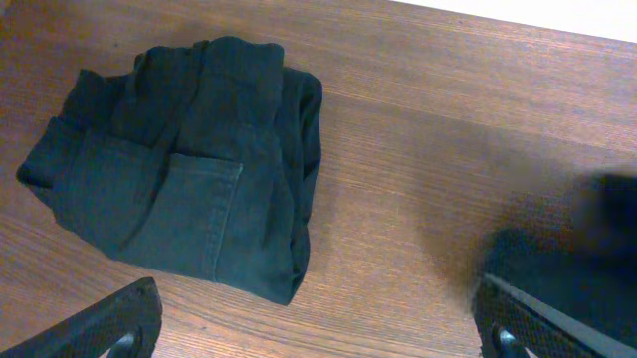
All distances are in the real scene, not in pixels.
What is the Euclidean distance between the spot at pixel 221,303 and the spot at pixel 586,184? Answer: 0.400 m
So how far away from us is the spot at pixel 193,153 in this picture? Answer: 0.258 m
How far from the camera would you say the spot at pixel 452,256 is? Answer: 0.324 m
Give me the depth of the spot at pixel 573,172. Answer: 0.346 m
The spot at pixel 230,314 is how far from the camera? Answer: 0.312 m
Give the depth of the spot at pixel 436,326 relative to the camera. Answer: 0.307 m
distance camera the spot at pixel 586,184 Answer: 0.342 m
